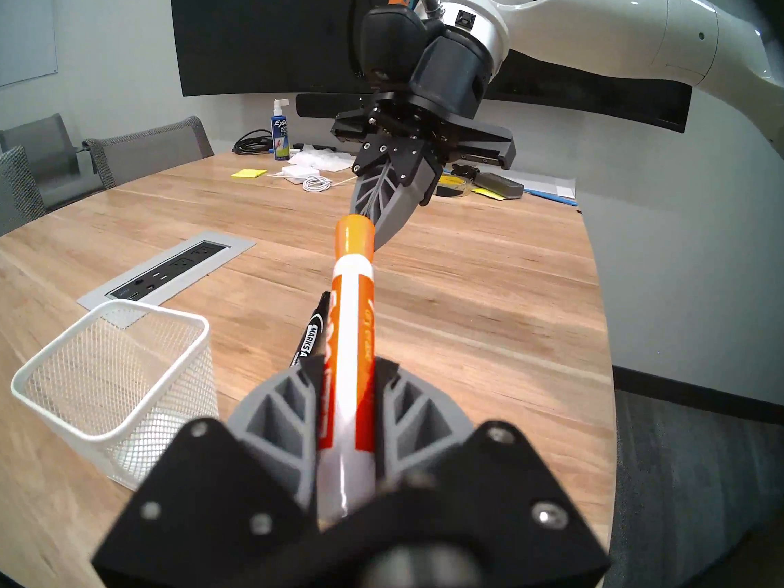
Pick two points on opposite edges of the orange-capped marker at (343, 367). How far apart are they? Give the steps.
Actual span ≈ 1.6 cm
Endpoints: (324, 367), (374, 367)
Span in pixels = 374 - 324 = 50 px
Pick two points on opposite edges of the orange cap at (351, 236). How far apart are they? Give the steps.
Actual span ≈ 1.7 cm
Endpoints: (335, 236), (373, 238)
Span in pixels = √((373 - 335)² + (238 - 236)²) = 38 px
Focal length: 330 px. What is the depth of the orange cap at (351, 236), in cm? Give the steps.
Depth = focal length · actual span / span in pixels = 330 · 1.7 / 38 = 14.8 cm
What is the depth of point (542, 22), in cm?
21.1
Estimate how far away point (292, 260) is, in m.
0.500
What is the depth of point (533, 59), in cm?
72.7
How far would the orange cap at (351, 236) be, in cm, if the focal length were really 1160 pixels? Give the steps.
Depth = focal length · actual span / span in pixels = 1160 · 1.7 / 38 = 51.9 cm
